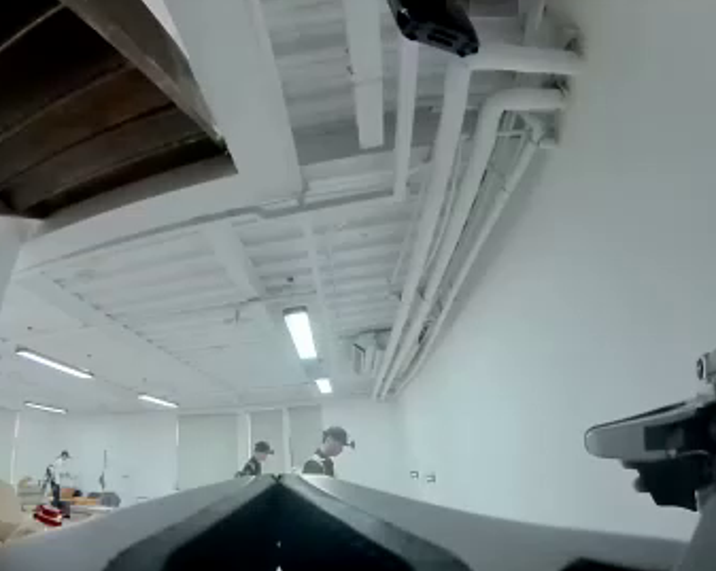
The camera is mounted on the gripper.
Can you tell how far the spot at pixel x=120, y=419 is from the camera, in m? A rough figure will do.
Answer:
3.7
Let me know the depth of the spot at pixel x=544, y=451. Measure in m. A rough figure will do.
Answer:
1.6
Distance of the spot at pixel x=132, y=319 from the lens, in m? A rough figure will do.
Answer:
2.7
